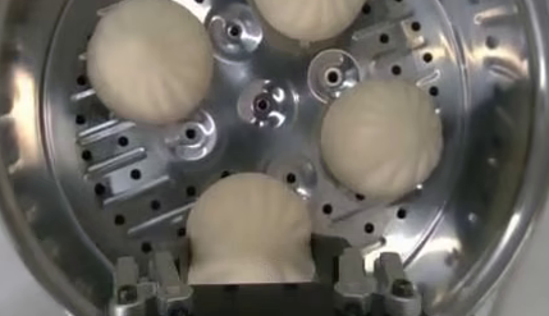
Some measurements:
### how far away is point 72,191 from the camera in this shot
25.5 cm.

### Length of the straight line joining point 469,261 and point 398,164?
6.3 cm.

### Report the point-to-point distance between point 454,140 and point 261,234.
14.1 cm.

